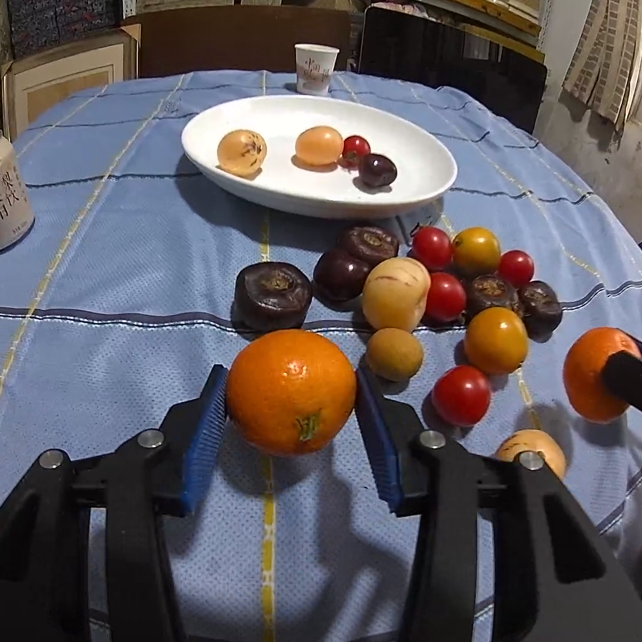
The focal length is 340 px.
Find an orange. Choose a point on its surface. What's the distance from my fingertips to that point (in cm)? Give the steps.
Where the fingertips would meet: pixel (289, 379), depth ≈ 13.1 cm
Orange: pixel (290, 381), depth ≈ 9.9 cm
Forward = object depth - fingertip depth = 9.9 - 13.1 = -3.2 cm
Right of the fingertips ≈ 0.0 cm
Down from the fingertips ≈ -0.8 cm
Total distance = sqrt(forward^2 + right^2 + down^2) = sqrt((-3.2)^2 + 0.0^2 + (-0.8)^2) = 3.3 cm
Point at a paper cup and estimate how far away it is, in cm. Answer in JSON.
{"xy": [315, 62], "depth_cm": 45.6}
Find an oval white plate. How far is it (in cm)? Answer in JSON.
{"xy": [427, 168], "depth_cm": 30.3}
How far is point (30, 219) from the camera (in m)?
0.229
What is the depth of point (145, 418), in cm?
14.2
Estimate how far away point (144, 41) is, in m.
0.973
